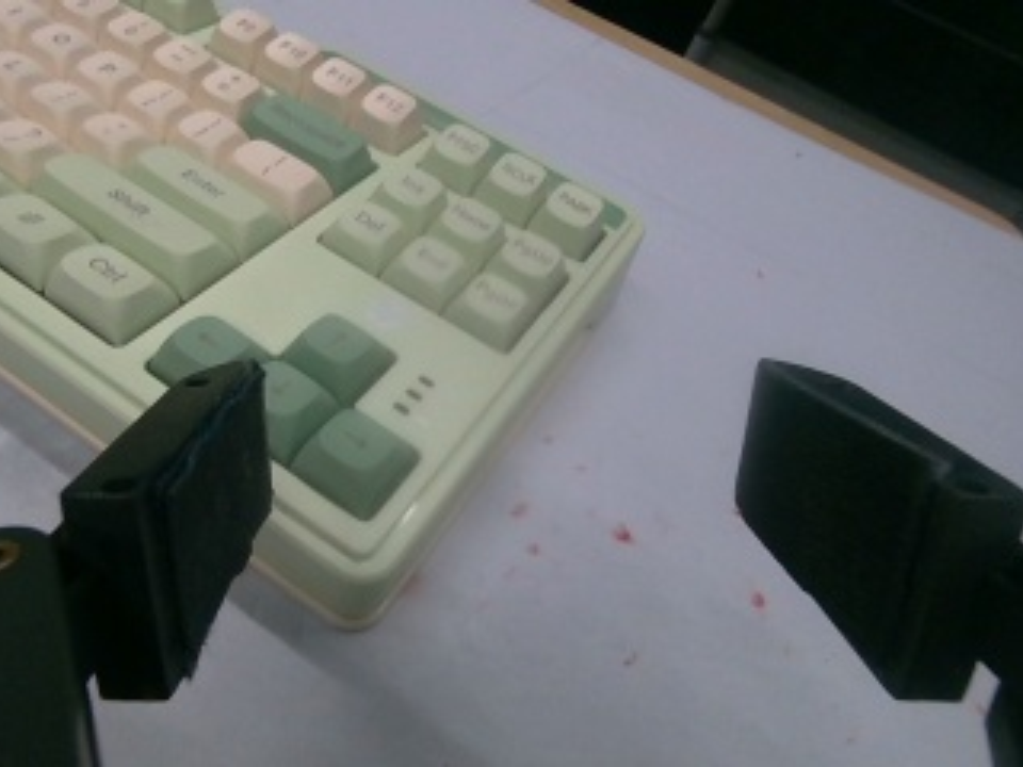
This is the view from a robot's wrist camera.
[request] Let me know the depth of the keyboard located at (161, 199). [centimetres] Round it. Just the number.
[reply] 17
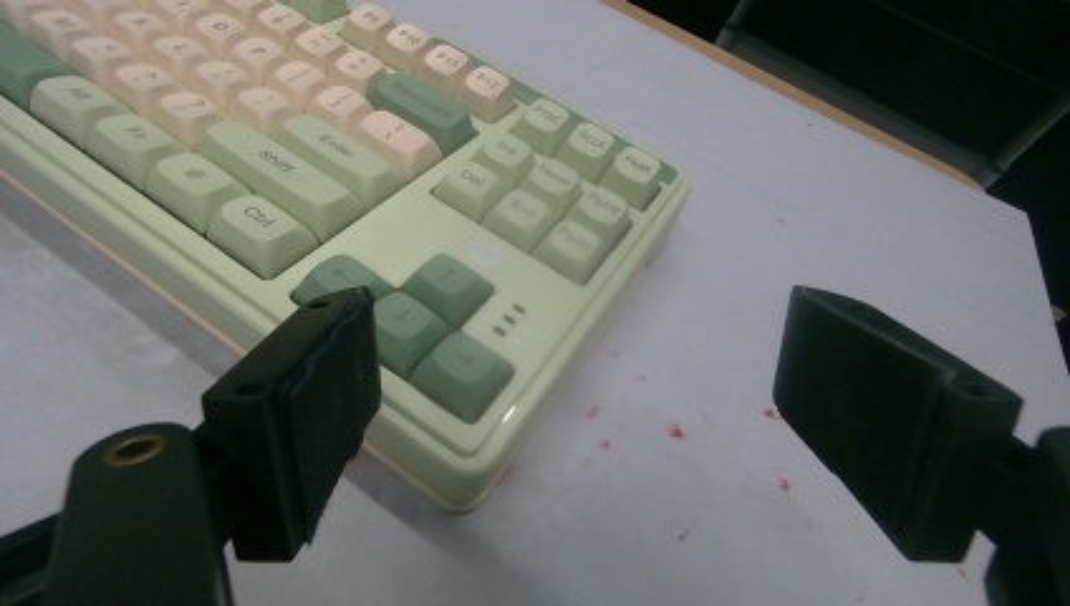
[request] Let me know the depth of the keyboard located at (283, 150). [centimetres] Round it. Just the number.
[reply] 16
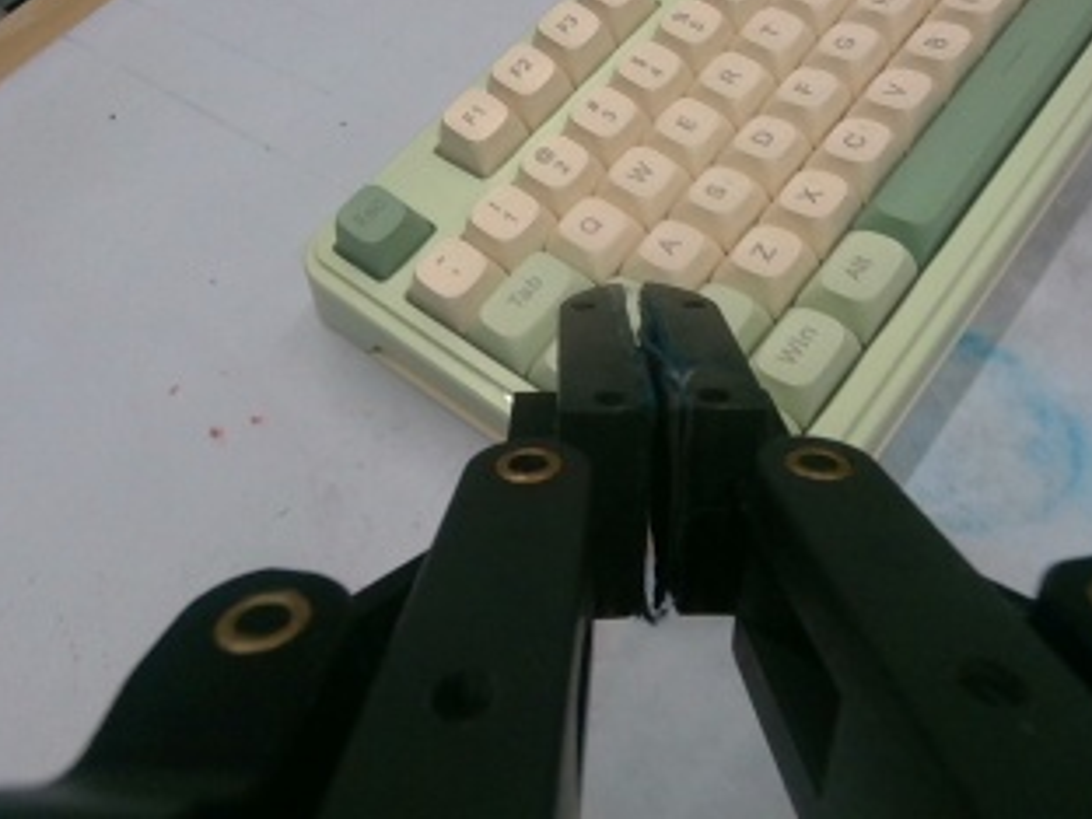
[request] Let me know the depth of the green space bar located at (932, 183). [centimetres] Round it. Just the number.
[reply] 17
